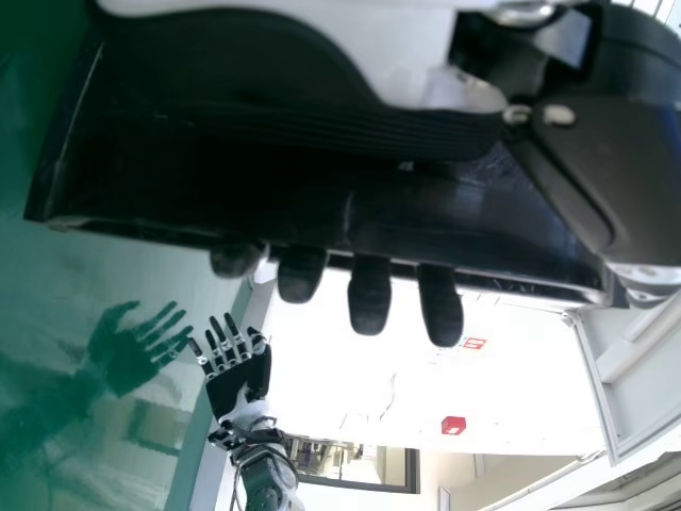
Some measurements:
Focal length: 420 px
Query: distance from camera to the spot at pixel column 372, row 385 (feet)?
Result: 4.2 ft
Query: Work out how far the spot at pixel column 301, row 365 is from the camera's viewpoint. Report lengths in feet.
Result: 4.1 ft
Query: How much farther away does the spot at pixel column 398, row 341 sit than the spot at pixel column 254, row 434 (feet)?
Result: 2.4 ft
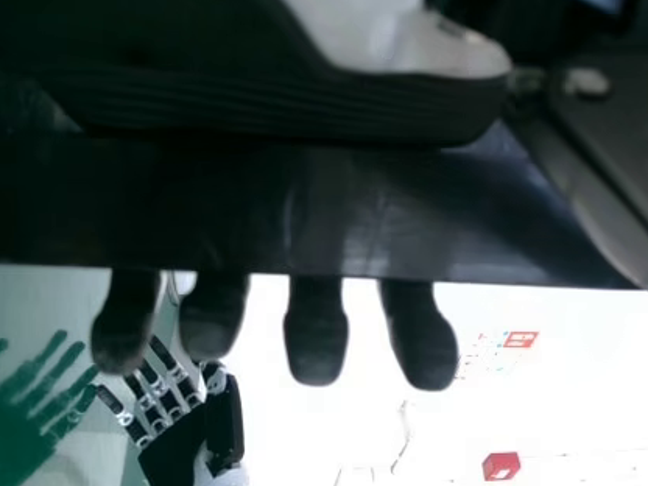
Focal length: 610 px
Query: distance from camera to the spot at pixel column 137, row 391 (feet)?
Result: 1.6 ft
Query: Work out how far the spot at pixel column 192, row 404 is from the camera's viewpoint. Report lengths in feet.
Result: 1.6 ft
Query: How much farther away does the spot at pixel column 331, row 450 sit than the spot at pixel column 154, row 396 (feet)?
Result: 2.6 ft
